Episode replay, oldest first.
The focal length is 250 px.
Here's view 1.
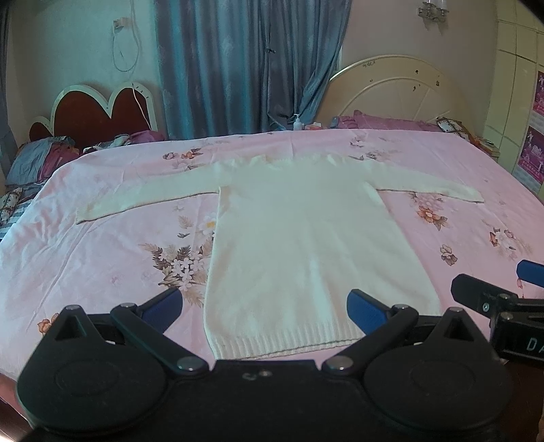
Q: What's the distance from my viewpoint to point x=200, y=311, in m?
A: 0.339 meters
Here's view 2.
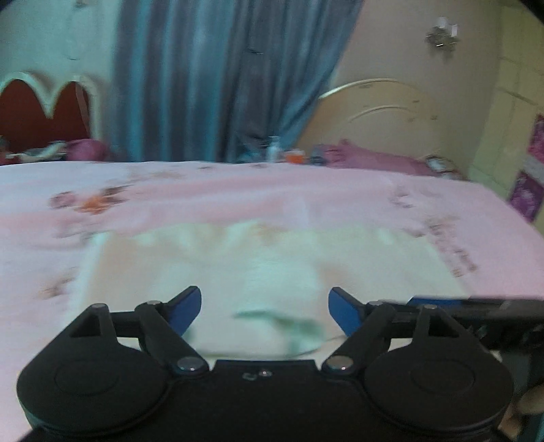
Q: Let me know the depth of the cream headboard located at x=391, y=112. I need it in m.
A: 1.542 meters
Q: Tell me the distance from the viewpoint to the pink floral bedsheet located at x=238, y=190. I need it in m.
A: 0.388 meters
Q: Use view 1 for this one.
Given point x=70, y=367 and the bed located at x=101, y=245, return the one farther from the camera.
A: the bed located at x=101, y=245
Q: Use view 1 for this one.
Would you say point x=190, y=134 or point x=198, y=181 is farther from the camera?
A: point x=190, y=134
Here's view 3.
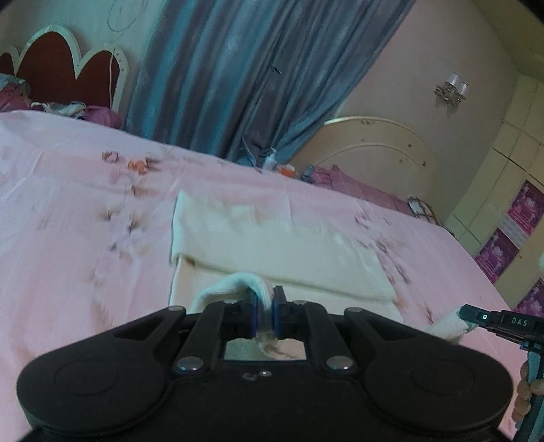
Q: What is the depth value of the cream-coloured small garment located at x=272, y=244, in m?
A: 0.408 meters
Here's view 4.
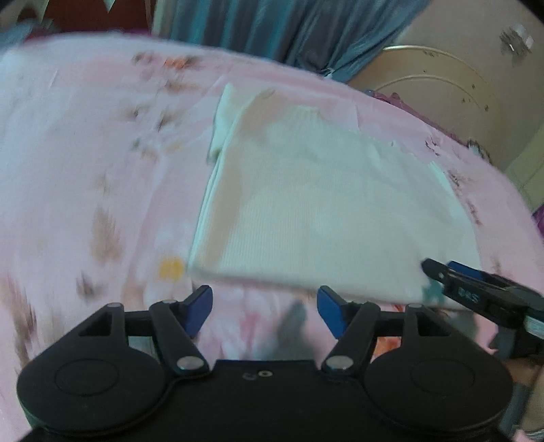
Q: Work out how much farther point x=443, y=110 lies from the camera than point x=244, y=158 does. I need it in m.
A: 1.173 meters
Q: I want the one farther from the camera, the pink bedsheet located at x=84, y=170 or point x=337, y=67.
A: point x=337, y=67
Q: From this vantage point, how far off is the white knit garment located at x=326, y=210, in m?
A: 0.236 meters
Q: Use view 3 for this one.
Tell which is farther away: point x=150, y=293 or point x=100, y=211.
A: point x=100, y=211
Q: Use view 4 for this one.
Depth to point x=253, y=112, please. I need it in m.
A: 0.296 meters
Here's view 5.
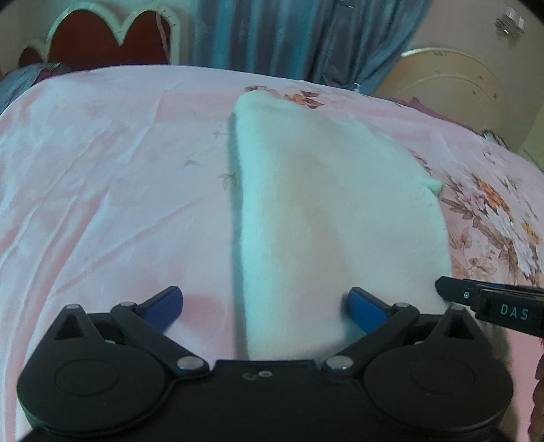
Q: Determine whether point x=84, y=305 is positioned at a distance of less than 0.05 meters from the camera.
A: no
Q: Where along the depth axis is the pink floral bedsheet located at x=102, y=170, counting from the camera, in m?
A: 0.198 meters
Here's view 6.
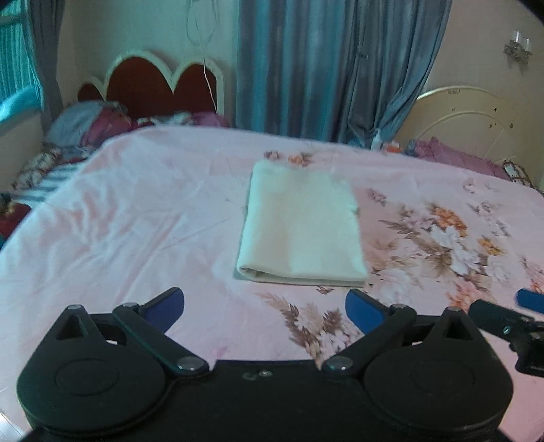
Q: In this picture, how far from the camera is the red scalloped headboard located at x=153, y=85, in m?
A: 1.552 meters
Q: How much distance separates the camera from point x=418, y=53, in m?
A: 1.155 meters
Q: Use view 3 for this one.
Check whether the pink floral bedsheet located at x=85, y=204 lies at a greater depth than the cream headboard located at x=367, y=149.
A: no
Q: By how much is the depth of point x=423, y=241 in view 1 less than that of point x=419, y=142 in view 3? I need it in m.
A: 1.352 meters
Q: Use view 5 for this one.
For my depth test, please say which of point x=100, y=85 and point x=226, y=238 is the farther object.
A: point x=100, y=85
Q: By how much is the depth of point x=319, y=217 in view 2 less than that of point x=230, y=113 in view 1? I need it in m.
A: 1.388 meters
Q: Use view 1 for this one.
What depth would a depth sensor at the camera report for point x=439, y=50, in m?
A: 1.405 meters
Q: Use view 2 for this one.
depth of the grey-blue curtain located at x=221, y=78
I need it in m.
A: 1.195 meters
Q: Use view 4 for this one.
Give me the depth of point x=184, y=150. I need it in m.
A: 0.226 meters
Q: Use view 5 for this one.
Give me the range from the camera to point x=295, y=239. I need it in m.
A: 0.147 meters
